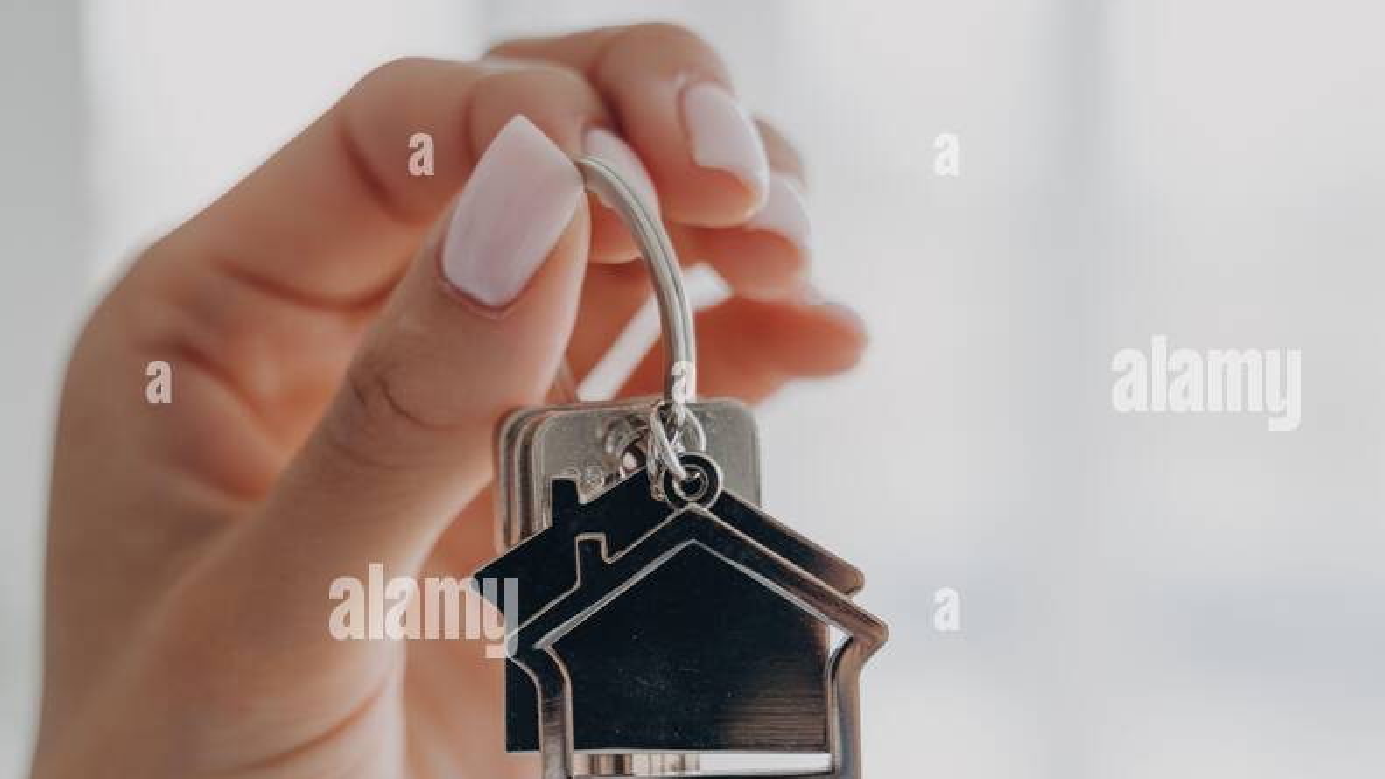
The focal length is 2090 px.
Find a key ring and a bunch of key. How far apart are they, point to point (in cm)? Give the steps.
Key ring: pixel (667, 310), depth ≈ 21.0 cm
Bunch of key: pixel (664, 631), depth ≈ 20.3 cm
Offset in the image plane ≈ 3.3 cm
Depth offset = 21.0 - 20.3 = 0.7 cm
Distance = sqrt(offset in the image plane^2 + depth offset^2) = sqrt(3.3^2 + 0.7^2) = 3.4 cm
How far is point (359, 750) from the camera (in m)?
0.275
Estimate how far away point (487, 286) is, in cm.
21.1
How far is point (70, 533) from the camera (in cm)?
29.3
